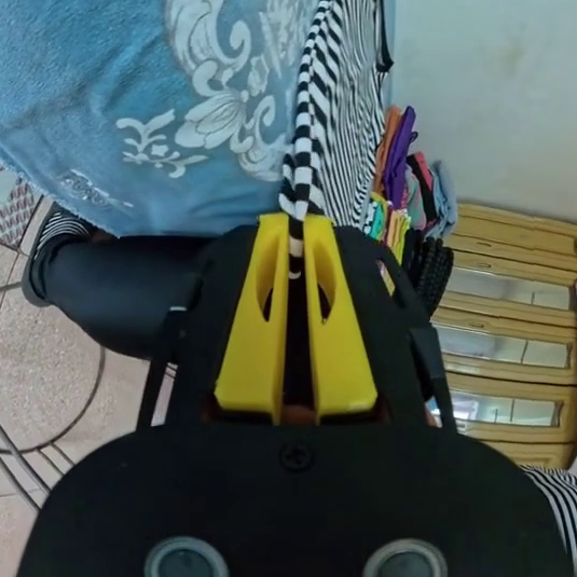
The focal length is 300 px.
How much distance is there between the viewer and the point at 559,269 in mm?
1944

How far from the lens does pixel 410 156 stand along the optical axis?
76.79 inches

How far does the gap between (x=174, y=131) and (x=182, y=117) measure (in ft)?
0.044

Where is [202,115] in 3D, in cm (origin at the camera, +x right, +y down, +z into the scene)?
(-5.6, -10.7, 16.6)

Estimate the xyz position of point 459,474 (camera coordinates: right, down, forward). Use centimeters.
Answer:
(3.3, 3.9, 5.0)

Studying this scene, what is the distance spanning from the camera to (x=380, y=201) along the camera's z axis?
4.095 ft

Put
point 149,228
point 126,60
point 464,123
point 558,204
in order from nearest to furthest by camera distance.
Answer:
point 126,60 < point 149,228 < point 464,123 < point 558,204

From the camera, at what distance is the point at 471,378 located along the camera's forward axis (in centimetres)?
208.5

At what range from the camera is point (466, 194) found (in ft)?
7.383

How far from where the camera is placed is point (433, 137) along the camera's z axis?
5.712 feet

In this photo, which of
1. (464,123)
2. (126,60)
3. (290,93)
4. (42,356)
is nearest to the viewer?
(126,60)

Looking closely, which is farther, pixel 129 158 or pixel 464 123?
pixel 464 123

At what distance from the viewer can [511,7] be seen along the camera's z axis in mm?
685

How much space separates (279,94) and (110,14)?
0.155m

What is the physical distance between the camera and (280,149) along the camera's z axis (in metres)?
0.248

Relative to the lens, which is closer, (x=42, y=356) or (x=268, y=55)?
(x=268, y=55)

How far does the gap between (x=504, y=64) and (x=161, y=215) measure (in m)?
1.727

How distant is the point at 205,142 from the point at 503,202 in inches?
110.44

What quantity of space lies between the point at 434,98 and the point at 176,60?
1853mm

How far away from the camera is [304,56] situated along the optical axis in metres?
0.246

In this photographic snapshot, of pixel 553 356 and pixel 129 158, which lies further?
pixel 553 356

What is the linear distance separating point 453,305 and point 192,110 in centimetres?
249.2

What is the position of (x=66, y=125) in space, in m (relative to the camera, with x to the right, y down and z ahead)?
(-0.162, -0.106, 0.160)
